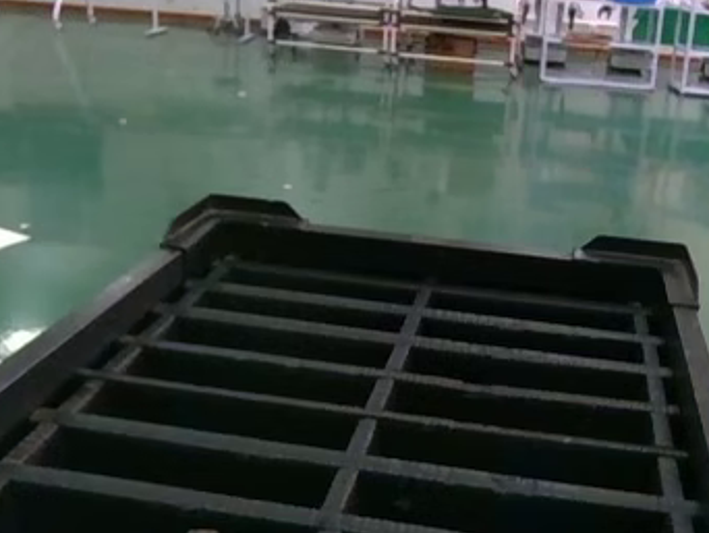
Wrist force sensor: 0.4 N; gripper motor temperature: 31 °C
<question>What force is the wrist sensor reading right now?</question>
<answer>0.4 N</answer>
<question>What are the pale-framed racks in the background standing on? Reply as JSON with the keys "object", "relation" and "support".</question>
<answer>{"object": "pale-framed racks", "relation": "on", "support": "floor"}</answer>
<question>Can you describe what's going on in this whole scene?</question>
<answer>A dark, rectangular frame with raised corners and a set of crossing bars fills the foreground. Behind it is a shiny green floor, with pale-framed racks or tables standing along the far side. No people can be made out.</answer>
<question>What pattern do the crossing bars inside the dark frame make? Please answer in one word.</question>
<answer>Grid</answer>
<question>Depth of the spot at (164, 69) from the viewer in feet?</question>
<answer>18.6 feet</answer>
